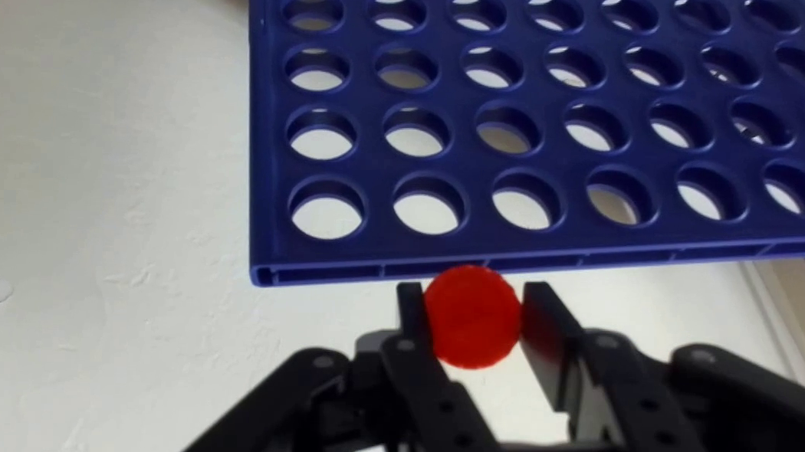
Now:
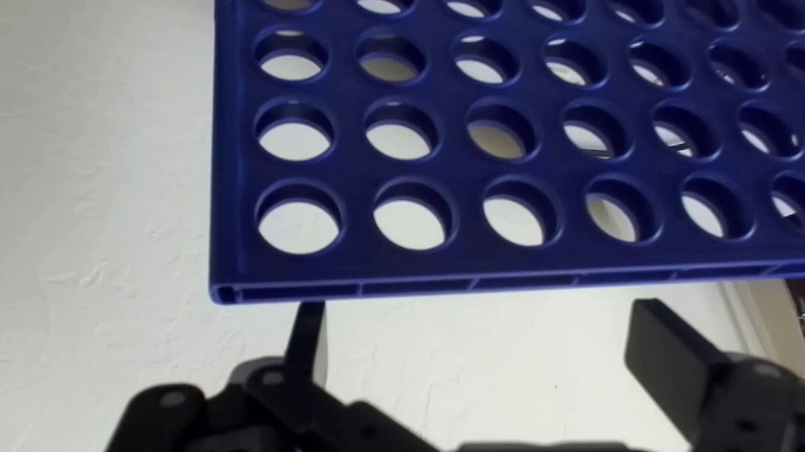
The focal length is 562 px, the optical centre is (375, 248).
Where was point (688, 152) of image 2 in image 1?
[684, 144]
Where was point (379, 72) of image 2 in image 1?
[395, 81]
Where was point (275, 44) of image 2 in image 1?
[302, 61]
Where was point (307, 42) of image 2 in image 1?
[330, 58]
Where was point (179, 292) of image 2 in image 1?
[218, 292]
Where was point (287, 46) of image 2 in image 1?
[313, 62]
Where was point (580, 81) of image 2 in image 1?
[581, 84]
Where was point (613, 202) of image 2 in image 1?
[614, 191]
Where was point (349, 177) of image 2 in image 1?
[371, 172]
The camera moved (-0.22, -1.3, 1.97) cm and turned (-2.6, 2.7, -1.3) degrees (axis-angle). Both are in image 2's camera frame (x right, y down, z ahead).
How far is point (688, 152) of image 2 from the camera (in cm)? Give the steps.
Match in image 1: (684, 144)
Lens distortion: small
Corrected for the turn = (684, 144) rotated by (2.6, -2.7, 1.3) degrees = (655, 127)
Shift in x = 655 - 688 = -33 px
Pixels from centre = 655 - 375 = 280 px
Depth = (focal length * move right - pixels from centre * move ahead) / shift = (562 * (-0.22) - 280 * 1.97) / (-33) = (-123.64 - 551.6) / (-33) = -675.24 / (-33) = 20.5 cm
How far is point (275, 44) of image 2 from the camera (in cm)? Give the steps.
Match in image 1: (302, 61)
Lens distortion: small
Corrected for the turn = (302, 61) rotated by (2.6, -2.7, 1.3) degrees = (278, 29)
Shift in y = 29 - 44 = -15 px
Pixels from centre = 29 - 248 = -219 px
Depth = (focal length * move down - pixels from centre * move ahead) / shift = (562 * (-1.3) - (-219) * 1.97) / (-15) = (-730.6 - (-431.43)) / (-15) = -299.17 / (-15) = 19.9 cm
